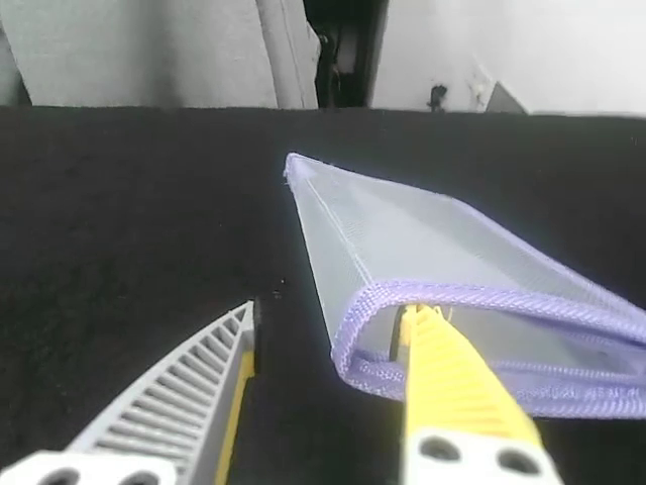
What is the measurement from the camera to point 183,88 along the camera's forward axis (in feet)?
2.181

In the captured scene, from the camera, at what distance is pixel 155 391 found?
0.303ft

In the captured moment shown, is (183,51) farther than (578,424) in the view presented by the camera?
Yes

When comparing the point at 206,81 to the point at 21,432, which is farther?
the point at 206,81

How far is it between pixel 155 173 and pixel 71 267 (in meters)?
0.114

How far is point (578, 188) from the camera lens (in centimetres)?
40.2

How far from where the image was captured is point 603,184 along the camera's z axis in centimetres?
40.6

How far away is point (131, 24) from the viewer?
2.031 feet

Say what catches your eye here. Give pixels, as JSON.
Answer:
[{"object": "pouch", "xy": [453, 252]}]

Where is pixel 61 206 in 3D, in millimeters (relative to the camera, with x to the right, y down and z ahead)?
(-210, -26, 367)

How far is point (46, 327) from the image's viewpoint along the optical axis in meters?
0.287

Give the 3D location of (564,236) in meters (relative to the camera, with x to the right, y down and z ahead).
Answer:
(0.186, -0.002, 0.352)

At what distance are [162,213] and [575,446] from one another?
1.025ft

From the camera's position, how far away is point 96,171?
0.402 m

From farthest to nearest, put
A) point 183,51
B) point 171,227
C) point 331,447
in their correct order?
point 183,51, point 171,227, point 331,447

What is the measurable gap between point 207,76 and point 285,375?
518 mm

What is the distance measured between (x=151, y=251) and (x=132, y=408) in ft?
0.872

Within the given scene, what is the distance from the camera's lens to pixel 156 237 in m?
0.344
